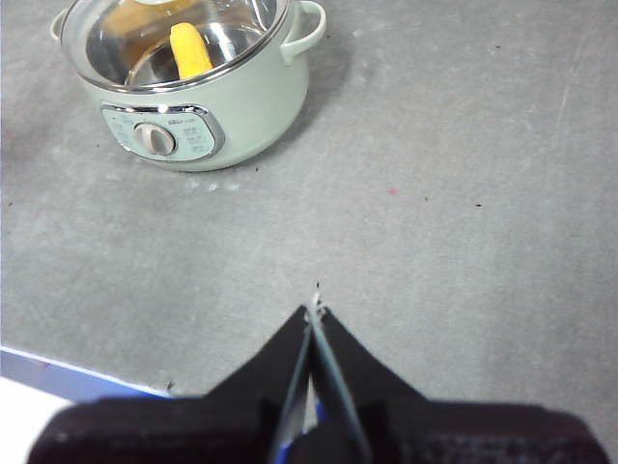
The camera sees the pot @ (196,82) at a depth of 39 cm.
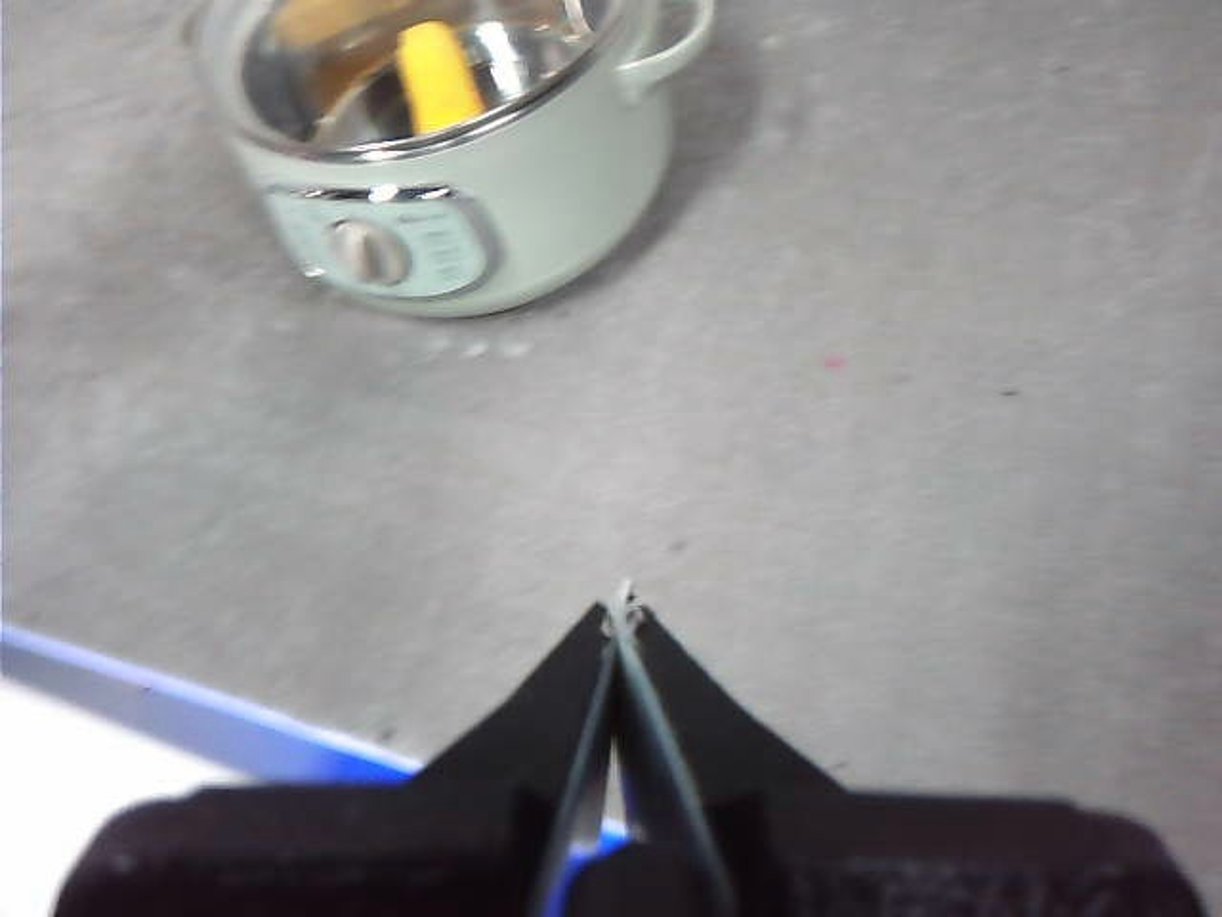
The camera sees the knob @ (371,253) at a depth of 43 cm.
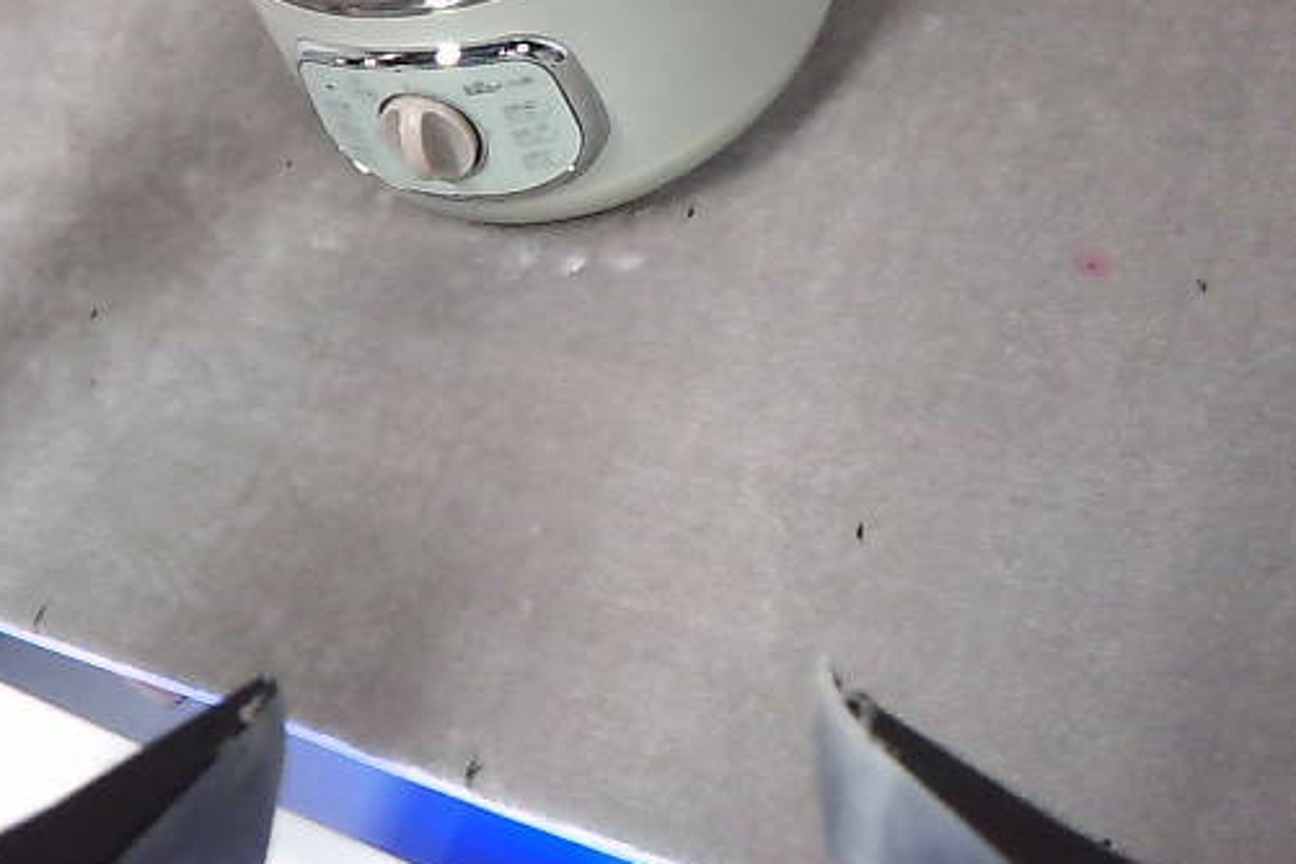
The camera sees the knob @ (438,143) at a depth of 44 cm.
